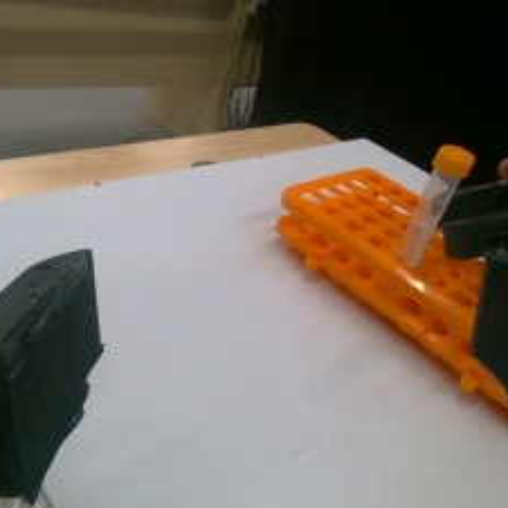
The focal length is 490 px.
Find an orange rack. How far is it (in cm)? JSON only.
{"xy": [342, 228], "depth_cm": 35.8}
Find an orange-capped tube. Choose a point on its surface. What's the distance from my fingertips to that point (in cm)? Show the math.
Where the fingertips would meet: at (279, 278), depth ≈ 11.2 cm
Orange-capped tube: at (452, 162), depth ≈ 28.2 cm
Ahead = object depth - fingertip depth = 28.2 - 11.2 = 17.0 cm
Right of the fingertips ≈ 11.6 cm
Down from the fingertips ≈ -6.4 cm
Straight-line distance = √(ahead² + right² + down²) = √(17.0² + 11.6² + (-6.4)²) = 21.6 cm
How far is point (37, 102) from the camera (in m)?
2.218
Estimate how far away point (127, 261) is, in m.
0.350
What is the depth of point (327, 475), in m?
0.249
